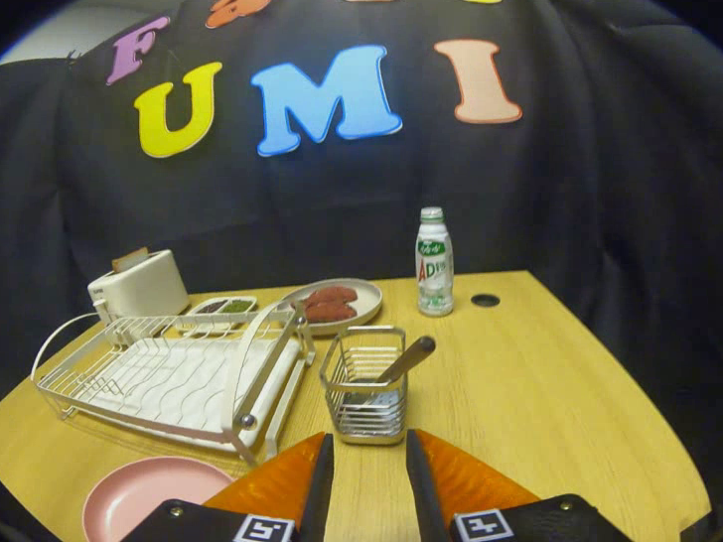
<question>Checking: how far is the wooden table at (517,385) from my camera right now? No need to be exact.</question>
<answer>32 centimeters</answer>
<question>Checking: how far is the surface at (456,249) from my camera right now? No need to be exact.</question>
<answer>70 centimeters</answer>
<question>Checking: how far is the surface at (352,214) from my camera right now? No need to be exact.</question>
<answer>71 centimeters</answer>
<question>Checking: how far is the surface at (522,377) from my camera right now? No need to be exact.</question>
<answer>33 centimeters</answer>
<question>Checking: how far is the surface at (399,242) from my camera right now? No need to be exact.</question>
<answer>71 centimeters</answer>
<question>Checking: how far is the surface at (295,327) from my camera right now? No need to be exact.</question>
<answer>40 centimeters</answer>
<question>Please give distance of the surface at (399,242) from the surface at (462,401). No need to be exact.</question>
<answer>47 centimeters</answer>
